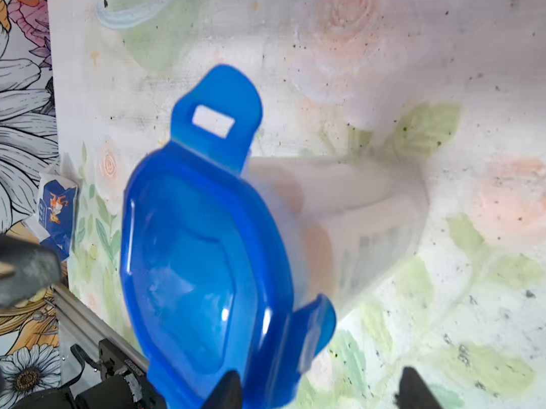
For alignment with the lid near x=177, y=240, is a left correction of the hand required?
[a] No
[b] Yes
Answer:
[b]
Advance the TCP 2.7 in along its approach direction: would it remain short of the lid near x=177, y=240?
[a] No
[b] Yes
Answer:
[a]
